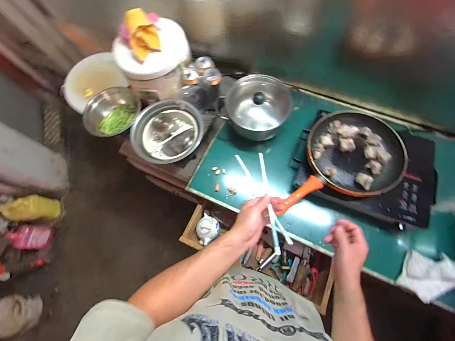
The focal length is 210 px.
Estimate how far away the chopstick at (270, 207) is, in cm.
49.6
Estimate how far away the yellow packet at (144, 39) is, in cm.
69.6
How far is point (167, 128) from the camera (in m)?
0.769
